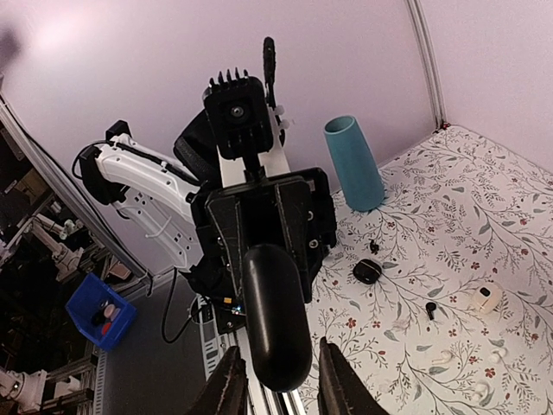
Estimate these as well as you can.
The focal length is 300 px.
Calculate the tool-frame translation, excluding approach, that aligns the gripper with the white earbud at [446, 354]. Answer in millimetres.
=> 255 millimetres to the right, 268 millimetres down
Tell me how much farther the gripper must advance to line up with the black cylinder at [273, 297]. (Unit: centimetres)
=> about 3.0 centimetres
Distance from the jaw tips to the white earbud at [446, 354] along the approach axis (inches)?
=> about 6.5 inches
